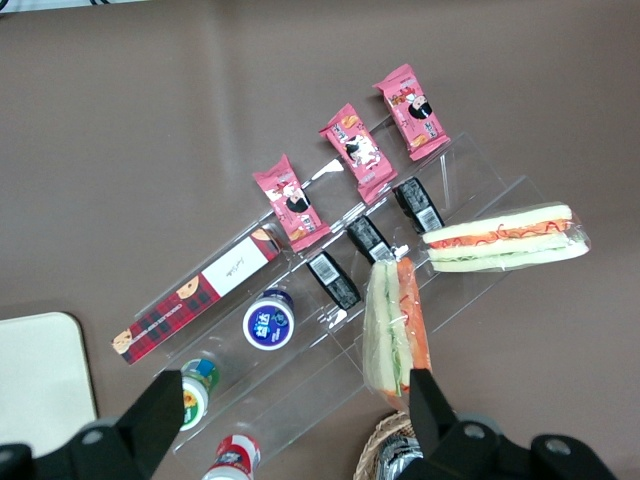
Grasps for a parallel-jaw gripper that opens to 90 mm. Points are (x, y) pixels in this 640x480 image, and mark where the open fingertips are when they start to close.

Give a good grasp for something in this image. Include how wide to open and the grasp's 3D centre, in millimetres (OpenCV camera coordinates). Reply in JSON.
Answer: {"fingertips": [[189, 273], [218, 310]], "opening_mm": 62, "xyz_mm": [-159, 68, 508]}

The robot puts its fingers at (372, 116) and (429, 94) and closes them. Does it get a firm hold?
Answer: Yes

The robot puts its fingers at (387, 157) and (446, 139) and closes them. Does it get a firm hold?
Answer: No

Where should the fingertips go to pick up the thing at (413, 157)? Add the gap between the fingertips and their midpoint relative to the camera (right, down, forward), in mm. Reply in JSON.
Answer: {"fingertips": [[381, 133], [432, 100]], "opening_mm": 87, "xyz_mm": [117, -176, 546]}

